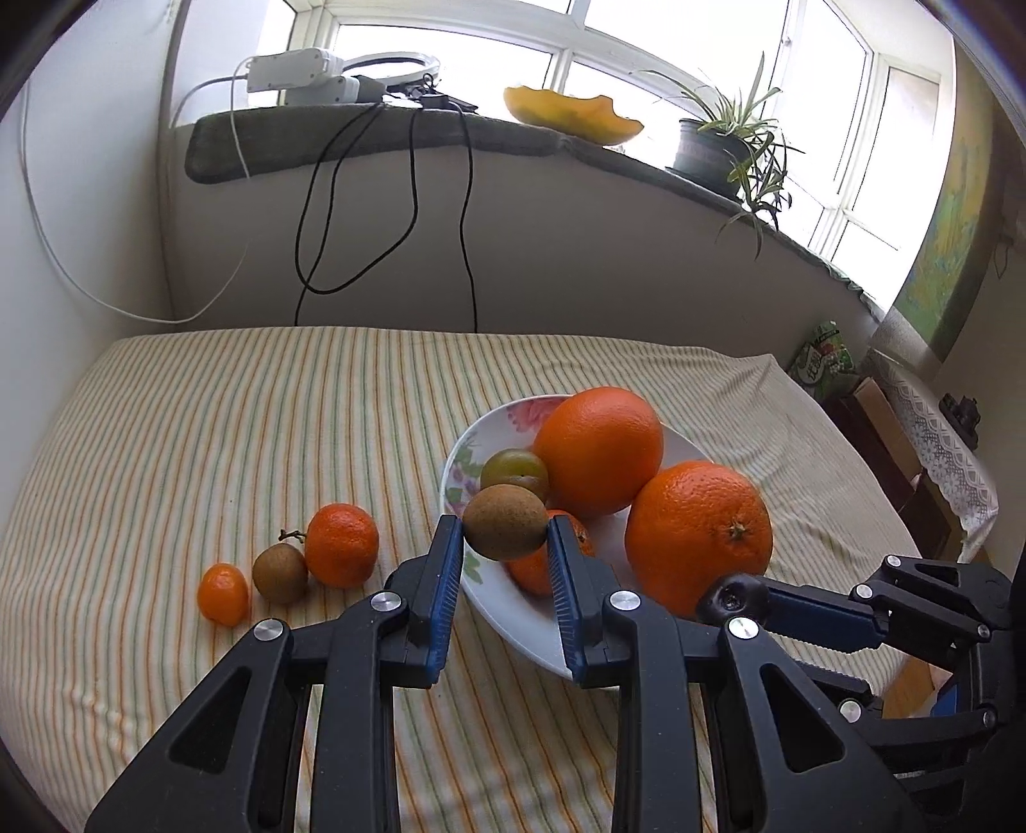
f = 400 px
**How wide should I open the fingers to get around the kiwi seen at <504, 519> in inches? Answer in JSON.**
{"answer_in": 1.0}

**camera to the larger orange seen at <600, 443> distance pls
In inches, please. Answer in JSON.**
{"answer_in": 7.0}

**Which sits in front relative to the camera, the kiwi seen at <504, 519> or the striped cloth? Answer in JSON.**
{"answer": "kiwi"}

